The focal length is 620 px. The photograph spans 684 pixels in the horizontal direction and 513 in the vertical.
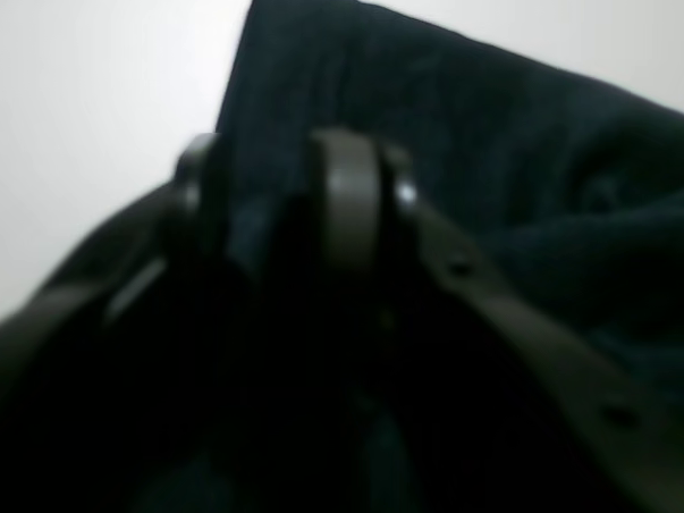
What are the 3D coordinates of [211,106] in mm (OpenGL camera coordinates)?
(-28, 32, -129)

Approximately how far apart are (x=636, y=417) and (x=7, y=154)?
11.3 cm

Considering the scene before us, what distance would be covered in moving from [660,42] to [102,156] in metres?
0.15

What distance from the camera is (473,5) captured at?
0.503 feet

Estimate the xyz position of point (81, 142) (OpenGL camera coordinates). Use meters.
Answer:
(-0.053, 0.023, -0.119)

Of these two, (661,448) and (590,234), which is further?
(590,234)

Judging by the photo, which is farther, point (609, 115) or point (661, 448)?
point (609, 115)

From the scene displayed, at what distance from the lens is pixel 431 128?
142mm

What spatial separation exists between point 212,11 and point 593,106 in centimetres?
9.1

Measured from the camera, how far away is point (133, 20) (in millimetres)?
128

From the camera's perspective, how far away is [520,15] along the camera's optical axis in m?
0.16

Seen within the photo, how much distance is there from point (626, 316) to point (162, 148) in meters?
0.11

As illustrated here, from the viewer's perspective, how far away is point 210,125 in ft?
0.42

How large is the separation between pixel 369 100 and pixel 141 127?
5.1cm

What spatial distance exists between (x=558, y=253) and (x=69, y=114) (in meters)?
0.11

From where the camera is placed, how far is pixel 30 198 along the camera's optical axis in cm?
11.4

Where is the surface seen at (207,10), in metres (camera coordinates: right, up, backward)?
(-0.031, 0.056, -0.134)

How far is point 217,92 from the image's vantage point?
130 millimetres

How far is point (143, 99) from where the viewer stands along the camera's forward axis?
0.12 meters

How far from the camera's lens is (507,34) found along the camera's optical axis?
0.15m
